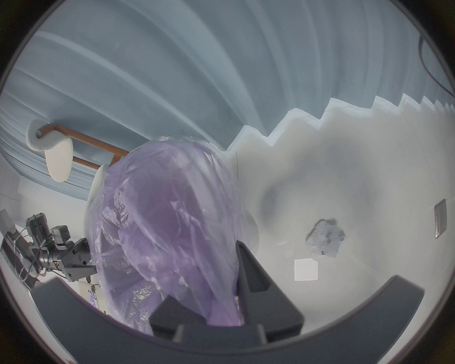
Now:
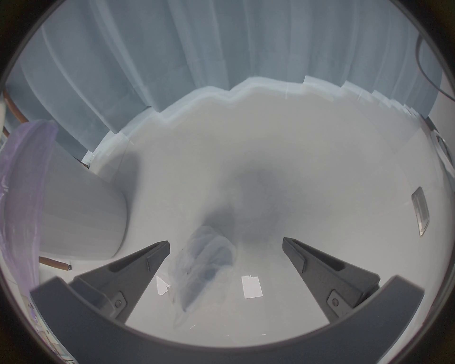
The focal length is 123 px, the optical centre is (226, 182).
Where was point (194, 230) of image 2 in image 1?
[315, 220]
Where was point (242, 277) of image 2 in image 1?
[339, 242]
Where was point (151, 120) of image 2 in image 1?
[252, 137]
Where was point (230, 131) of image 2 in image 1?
[327, 157]
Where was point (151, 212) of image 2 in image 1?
[284, 211]
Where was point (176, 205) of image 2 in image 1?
[302, 206]
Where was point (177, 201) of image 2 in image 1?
[302, 204]
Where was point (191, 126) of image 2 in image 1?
[297, 149]
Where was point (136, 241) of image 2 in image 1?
[275, 228]
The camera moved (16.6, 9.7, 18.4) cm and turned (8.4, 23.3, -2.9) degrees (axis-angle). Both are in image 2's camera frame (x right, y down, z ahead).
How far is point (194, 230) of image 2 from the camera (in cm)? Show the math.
Same point in image 1: (315, 220)
Lens distortion: too large to triangulate
Estimated depth ≈ 17.7 cm
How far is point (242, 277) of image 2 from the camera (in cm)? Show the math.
Same point in image 1: (339, 242)
Lens distortion: too large to triangulate
Estimated depth ≈ 13.3 cm
